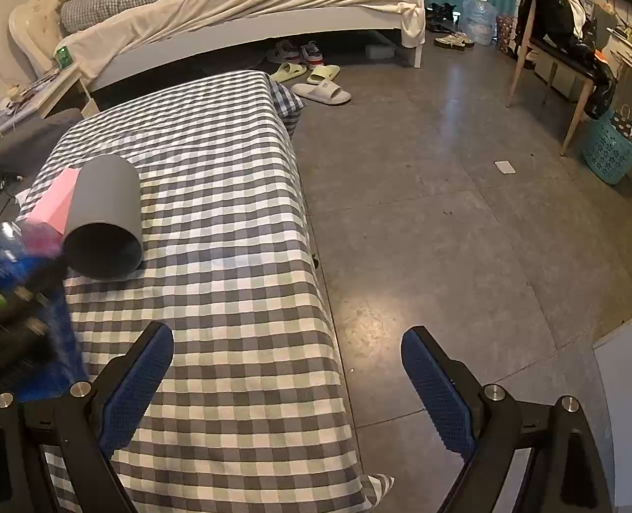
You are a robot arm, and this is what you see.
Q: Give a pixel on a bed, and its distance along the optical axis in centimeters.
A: (264, 2), 106.0 cm
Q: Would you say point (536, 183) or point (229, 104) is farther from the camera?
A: Point (536, 183).
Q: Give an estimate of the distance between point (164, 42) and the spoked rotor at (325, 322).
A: I can't see the spoked rotor here.
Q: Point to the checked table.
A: (214, 156)
